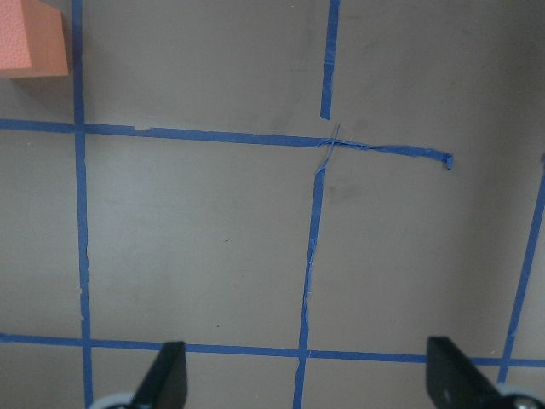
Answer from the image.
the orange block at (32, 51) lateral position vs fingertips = left by 21cm
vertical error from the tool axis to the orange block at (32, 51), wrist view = up by 17cm
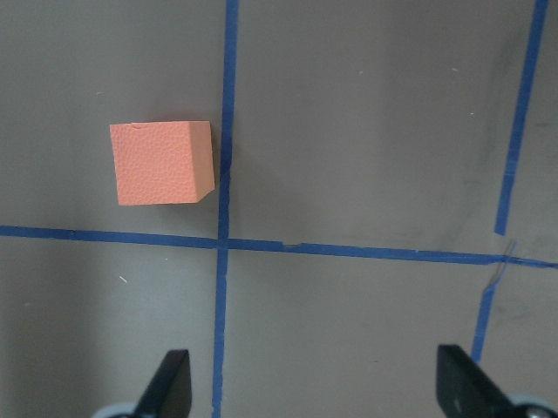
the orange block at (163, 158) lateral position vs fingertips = left by 10cm
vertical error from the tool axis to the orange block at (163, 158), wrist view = up by 8cm
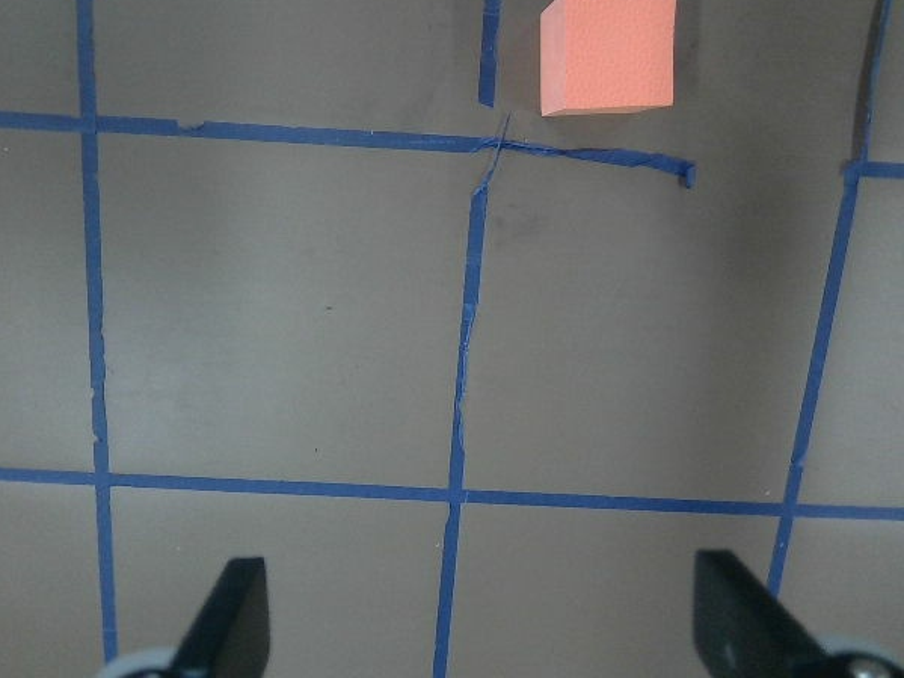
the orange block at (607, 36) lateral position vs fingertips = right by 8cm
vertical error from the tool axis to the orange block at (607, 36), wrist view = up by 18cm
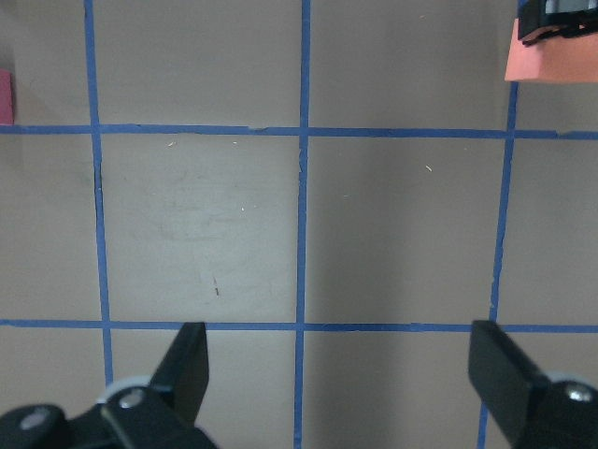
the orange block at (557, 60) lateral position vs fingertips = right by 21cm
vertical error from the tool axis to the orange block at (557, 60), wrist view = up by 13cm
